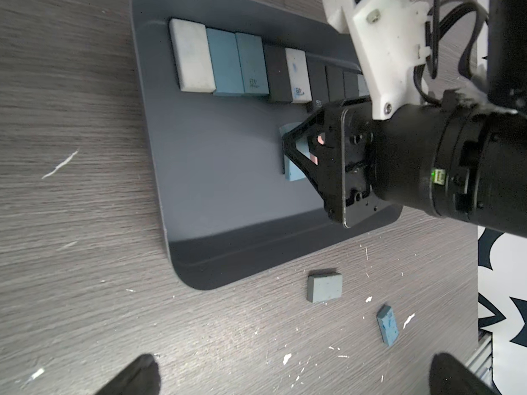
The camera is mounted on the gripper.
Q1. Direction check: does moving the teal eraser at (387, 324) to the white eraser at (190, 40) mean going left or right in the image?
A1. left

Q2. On the screen, to get to the teal eraser at (387, 324), which vertical direction does the white eraser at (190, 40) need to take?
A2. down

Q3. hey, quick one: if someone slid the white eraser at (190, 40) over to the teal eraser at (387, 324), would it be getting closer to the camera or farther from it?
A3. farther

Q4. Is the white eraser at (190, 40) thinner than 5 centimeters in width?
A4. yes

